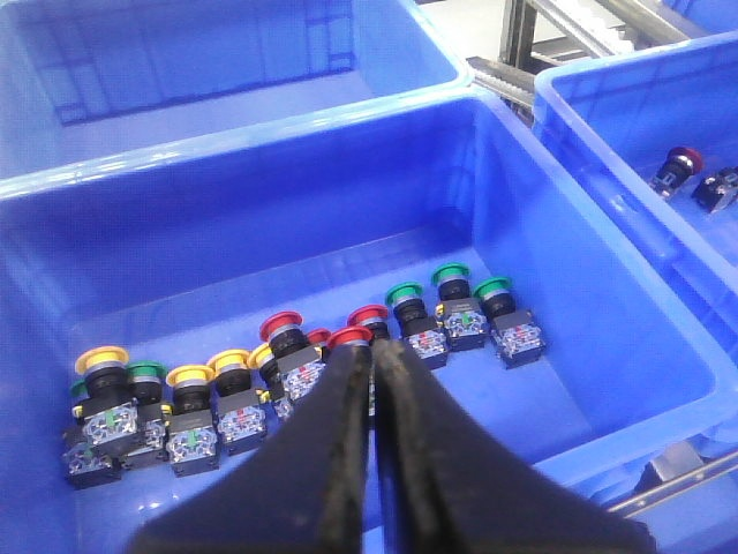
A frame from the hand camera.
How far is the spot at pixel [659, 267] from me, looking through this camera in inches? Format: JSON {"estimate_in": 16.2}
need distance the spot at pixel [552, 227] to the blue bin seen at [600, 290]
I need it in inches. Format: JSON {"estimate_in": 2.5}
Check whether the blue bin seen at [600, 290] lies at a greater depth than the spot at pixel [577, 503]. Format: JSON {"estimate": true}
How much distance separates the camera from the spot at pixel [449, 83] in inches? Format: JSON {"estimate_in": 20.1}
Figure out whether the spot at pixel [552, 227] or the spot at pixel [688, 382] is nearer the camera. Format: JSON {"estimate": "spot at pixel [688, 382]"}
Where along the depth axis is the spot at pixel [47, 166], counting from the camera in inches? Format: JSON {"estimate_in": 23.9}
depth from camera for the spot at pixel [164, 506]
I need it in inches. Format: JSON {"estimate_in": 16.8}
